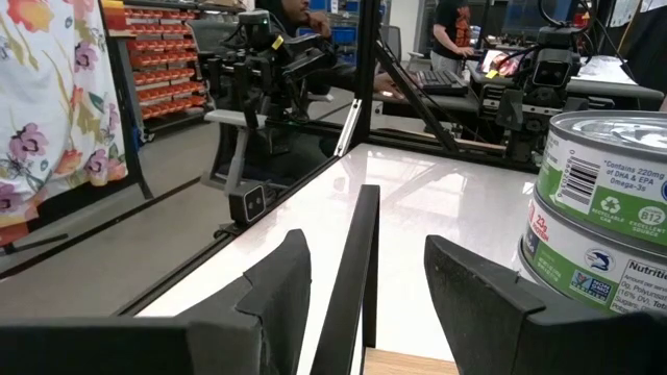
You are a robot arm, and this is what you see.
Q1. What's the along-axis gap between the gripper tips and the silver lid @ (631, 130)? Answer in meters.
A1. 0.046

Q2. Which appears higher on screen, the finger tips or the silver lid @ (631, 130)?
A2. The silver lid @ (631, 130).

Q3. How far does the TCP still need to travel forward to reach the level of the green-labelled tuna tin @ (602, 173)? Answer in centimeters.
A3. 1.6

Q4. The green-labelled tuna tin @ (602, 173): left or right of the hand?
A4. right

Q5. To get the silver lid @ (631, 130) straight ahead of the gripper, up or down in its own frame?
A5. up

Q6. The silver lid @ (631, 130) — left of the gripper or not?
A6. No.

